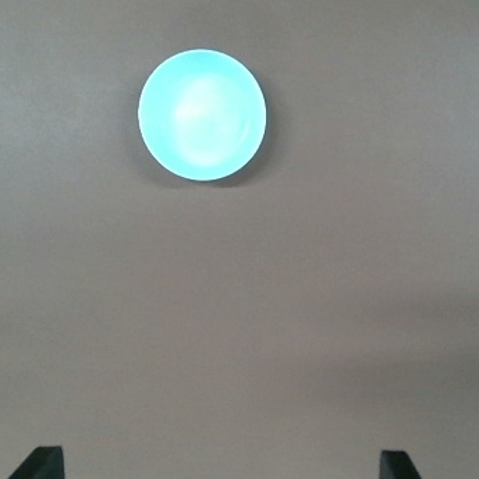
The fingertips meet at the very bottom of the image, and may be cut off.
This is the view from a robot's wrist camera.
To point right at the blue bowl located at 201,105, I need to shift 4.7 cm left and 17.7 cm up.
